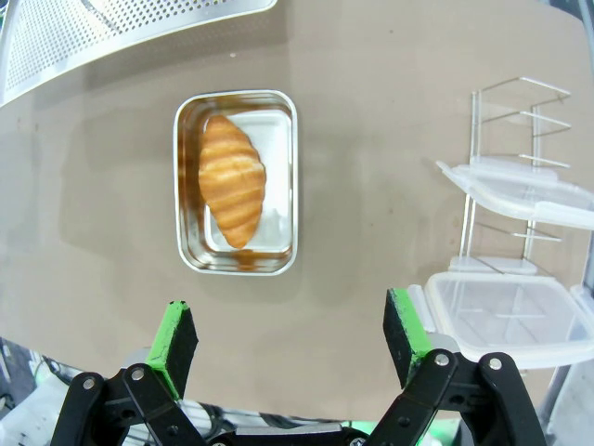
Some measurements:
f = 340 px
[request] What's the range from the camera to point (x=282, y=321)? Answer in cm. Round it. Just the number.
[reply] 41
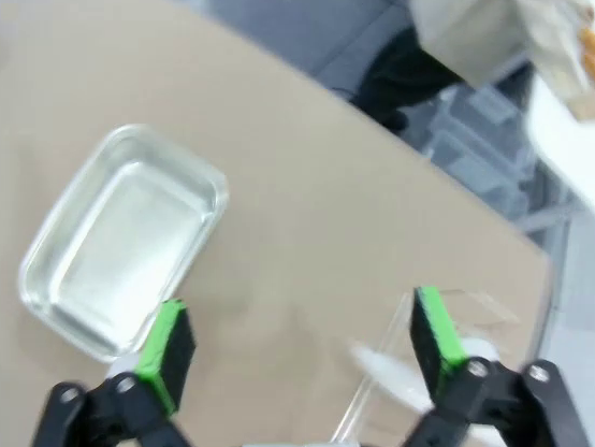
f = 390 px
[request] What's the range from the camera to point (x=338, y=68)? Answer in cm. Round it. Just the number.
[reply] 156
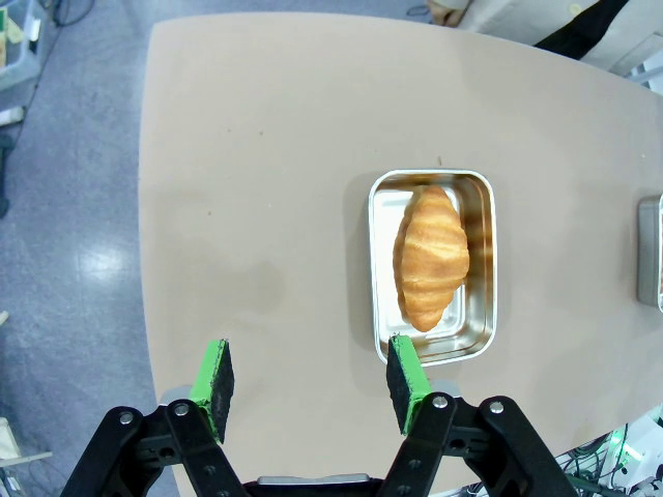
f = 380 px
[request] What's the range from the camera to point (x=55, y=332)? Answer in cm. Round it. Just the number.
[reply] 114
